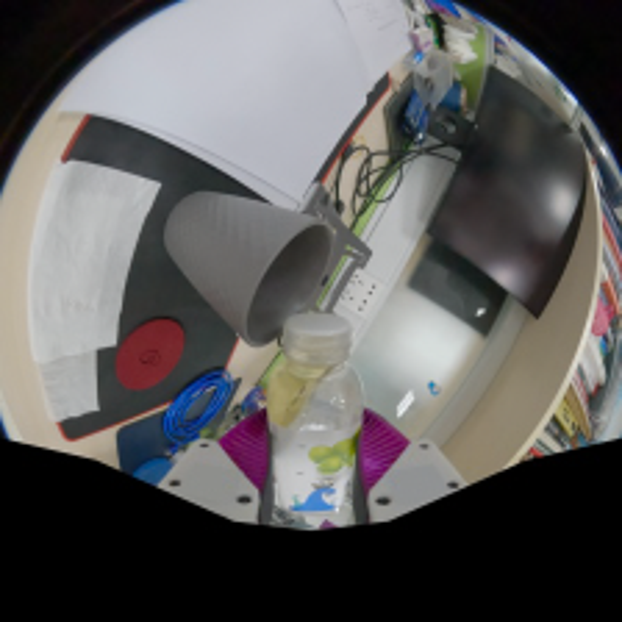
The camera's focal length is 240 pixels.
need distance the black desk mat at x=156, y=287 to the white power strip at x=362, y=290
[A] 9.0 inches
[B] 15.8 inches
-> B
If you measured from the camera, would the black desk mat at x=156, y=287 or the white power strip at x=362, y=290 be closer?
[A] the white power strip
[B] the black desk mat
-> B
